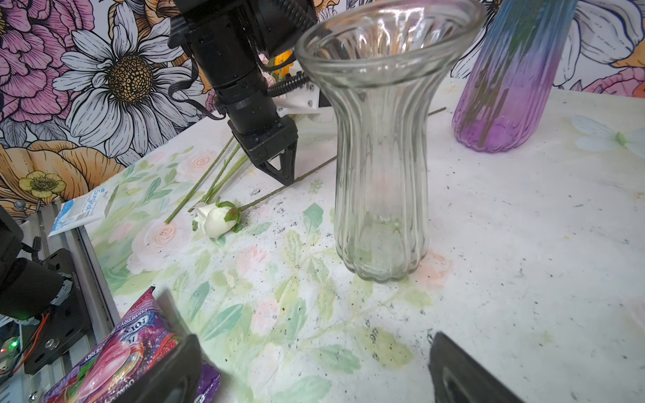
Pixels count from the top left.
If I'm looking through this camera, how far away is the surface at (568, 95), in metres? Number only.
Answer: 0.414
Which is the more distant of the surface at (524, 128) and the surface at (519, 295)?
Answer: surface at (524, 128)
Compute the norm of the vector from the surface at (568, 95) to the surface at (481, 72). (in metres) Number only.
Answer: 0.220
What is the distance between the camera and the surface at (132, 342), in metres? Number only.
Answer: 0.230
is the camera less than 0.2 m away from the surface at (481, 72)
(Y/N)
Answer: N
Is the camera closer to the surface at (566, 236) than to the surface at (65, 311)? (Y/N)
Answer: Y
